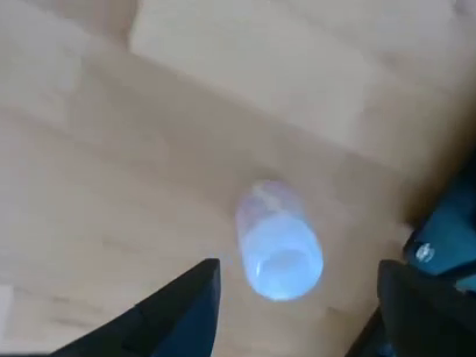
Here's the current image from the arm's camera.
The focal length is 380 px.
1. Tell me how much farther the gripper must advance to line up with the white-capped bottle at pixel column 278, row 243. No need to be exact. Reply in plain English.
Around 4 cm forward.
